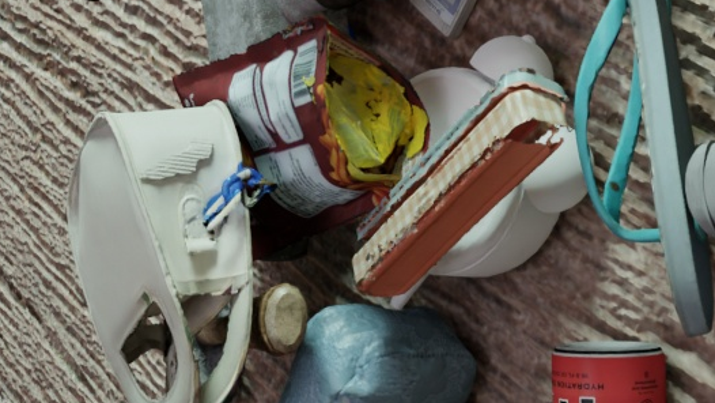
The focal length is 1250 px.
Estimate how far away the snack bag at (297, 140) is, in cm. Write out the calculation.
Edge pixels: (173, 80), (425, 148)
Real size: about 16.2 cm
Size in pixels = sqrt((425 - 173)^2 + (148 - 80)^2) = 261 px
Depth = focal length * real size / size in pixels = 1250 * 16.2 / 261 = 77.6 cm
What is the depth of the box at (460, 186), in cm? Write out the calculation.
Edge pixels: (354, 286), (558, 85)
Real size: about 15.3 cm
Size in pixels = sqrt((558 - 354)^2 + (286 - 85)^2) = 286 px
Depth = focal length * real size / size in pixels = 1250 * 15.3 / 286 = 66.9 cm
